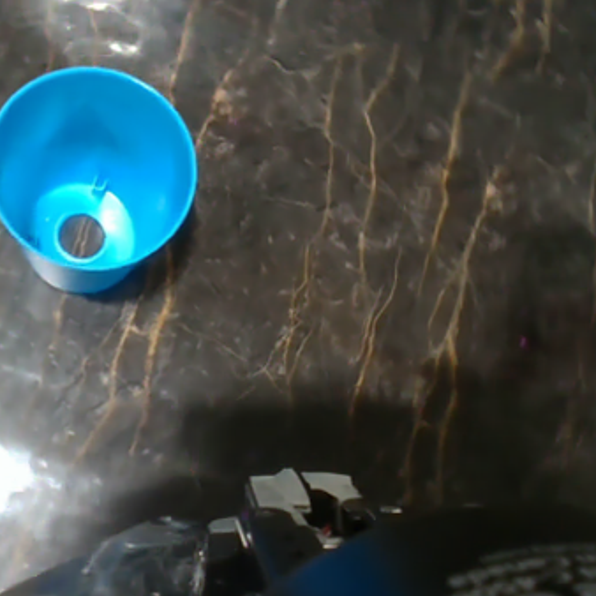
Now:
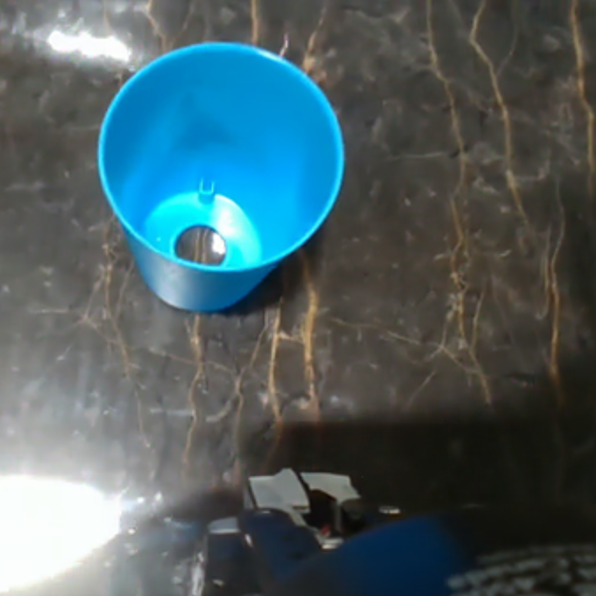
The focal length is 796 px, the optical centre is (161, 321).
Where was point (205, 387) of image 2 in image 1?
[55, 357]
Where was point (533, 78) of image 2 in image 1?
[407, 158]
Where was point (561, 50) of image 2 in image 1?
[438, 140]
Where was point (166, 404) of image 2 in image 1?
[18, 365]
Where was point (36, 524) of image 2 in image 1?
out of view
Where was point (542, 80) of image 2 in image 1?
[414, 161]
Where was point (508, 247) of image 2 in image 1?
[342, 298]
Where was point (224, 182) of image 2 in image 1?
[114, 182]
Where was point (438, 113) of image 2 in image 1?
[316, 169]
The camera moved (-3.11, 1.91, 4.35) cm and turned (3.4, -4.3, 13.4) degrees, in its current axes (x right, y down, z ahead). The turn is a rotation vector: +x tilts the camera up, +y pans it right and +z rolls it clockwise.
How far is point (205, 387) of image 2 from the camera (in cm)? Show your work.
In image 1: (55, 357)
Lens distortion: small
Without the rotation = (55, 357) rotated by (-3.4, 4.3, -13.4) degrees = (131, 420)
Disparity in x = 131 - 205 = -74 px
Pixels from centre = 131 - 161 = -30 px
Depth = (focal length * move right - pixels from centre * move ahead) / disparity = (796 * (-3.11) - (-30) * 4.35) / (-74) = (-2475.56 - (-130.5)) / (-74) = -2345.06 / (-74) = 31.7 cm
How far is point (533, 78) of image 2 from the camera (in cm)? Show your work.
In image 1: (407, 158)
Lens distortion: small
Without the rotation = (407, 158) rotated by (-3.4, 4.3, -13.4) degrees = (430, 143)
Disparity in x = 430 - 533 = -103 px
Pixels from centre = 430 - 161 = 269 px
Depth = (focal length * move right - pixels from centre * move ahead) / disparity = (796 * (-3.11) - 269 * 4.35) / (-103) = (-2475.56 - 1170.15) / (-103) = -3645.71 / (-103) = 35.4 cm
